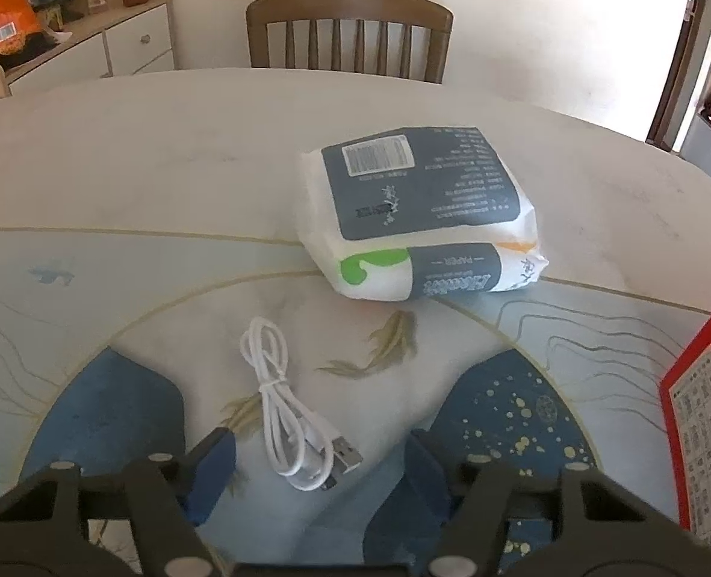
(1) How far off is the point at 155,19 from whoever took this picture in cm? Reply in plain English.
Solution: That's 87.0 cm.
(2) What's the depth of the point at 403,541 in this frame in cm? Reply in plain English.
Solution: Roughly 13.9 cm from the viewpoint.
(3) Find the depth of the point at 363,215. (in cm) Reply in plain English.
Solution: It's 20.8 cm away.
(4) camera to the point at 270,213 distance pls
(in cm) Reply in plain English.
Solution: That's 26.5 cm.
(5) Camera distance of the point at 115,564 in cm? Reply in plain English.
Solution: The camera is 4.7 cm from the point at 115,564.
